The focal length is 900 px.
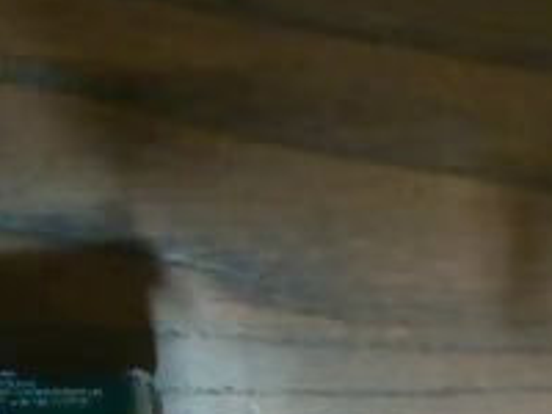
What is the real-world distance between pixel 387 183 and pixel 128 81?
1.36 inches

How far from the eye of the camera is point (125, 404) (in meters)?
0.100

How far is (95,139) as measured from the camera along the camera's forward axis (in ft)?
0.346

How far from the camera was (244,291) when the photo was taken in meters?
0.115

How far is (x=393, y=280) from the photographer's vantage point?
119 millimetres

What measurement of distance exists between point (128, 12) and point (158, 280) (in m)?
0.032

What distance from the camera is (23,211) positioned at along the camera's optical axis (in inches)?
4.14

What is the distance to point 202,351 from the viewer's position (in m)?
0.115

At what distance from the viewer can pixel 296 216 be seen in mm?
114

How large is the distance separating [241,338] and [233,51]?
3.6 cm

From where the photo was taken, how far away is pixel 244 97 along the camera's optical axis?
109 millimetres

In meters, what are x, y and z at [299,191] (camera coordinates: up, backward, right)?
(0.002, -0.113, 0.002)

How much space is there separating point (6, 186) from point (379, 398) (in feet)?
0.187

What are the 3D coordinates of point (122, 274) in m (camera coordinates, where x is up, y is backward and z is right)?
(-0.008, -0.110, -0.019)

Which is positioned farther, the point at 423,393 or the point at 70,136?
the point at 423,393

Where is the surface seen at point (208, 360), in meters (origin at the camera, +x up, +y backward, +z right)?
(-0.020, -0.116, -0.009)

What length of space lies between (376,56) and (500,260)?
3.2 cm

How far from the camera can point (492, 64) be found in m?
0.115
